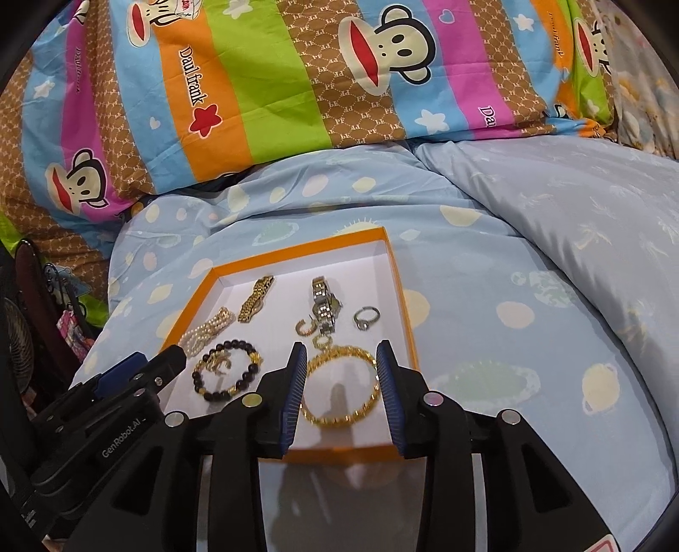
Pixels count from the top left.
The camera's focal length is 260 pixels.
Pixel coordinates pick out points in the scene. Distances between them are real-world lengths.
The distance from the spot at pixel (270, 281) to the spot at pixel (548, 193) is 333 mm.
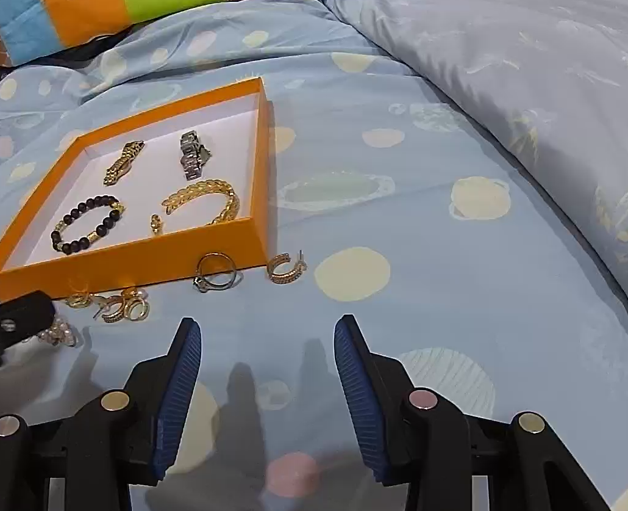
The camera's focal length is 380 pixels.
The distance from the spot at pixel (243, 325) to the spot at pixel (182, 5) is 534 mm.
